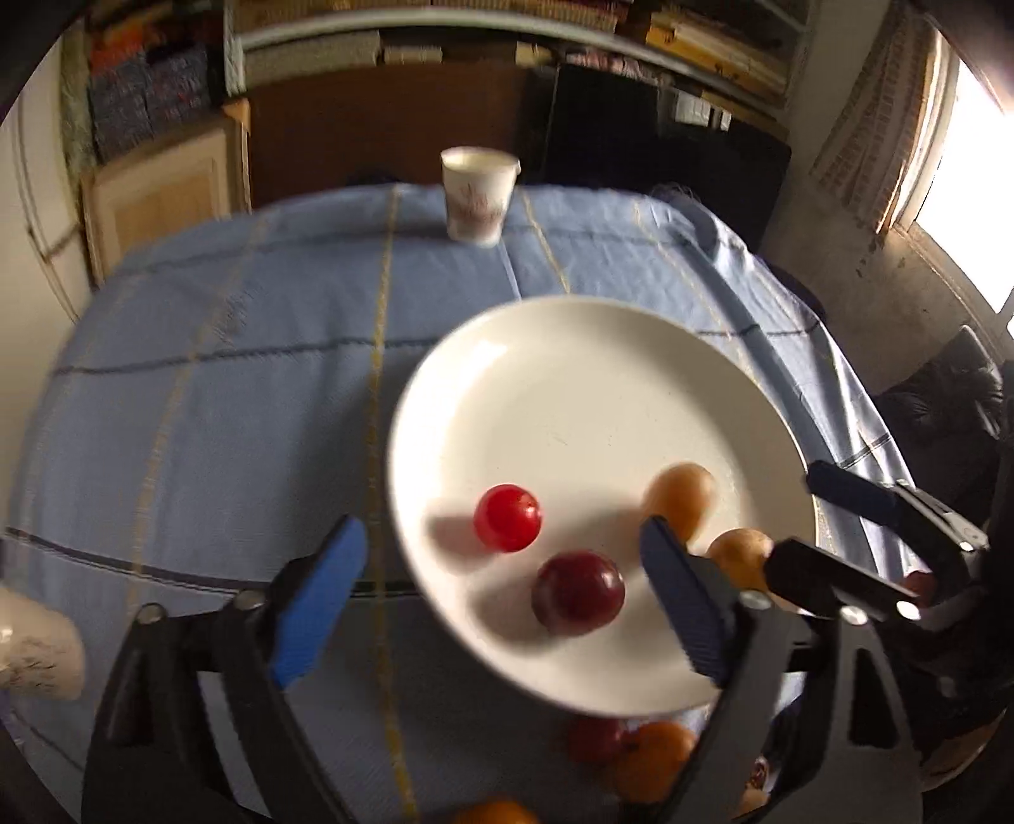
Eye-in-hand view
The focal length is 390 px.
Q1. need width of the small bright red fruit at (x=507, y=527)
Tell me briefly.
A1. About 3.0 centimetres.

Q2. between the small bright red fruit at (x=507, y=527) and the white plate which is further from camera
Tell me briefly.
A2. Looks like the white plate.

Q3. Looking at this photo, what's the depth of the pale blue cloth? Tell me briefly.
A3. It's 22.2 centimetres away.

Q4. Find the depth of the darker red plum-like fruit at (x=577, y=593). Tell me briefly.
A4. Approximately 13.9 centimetres.

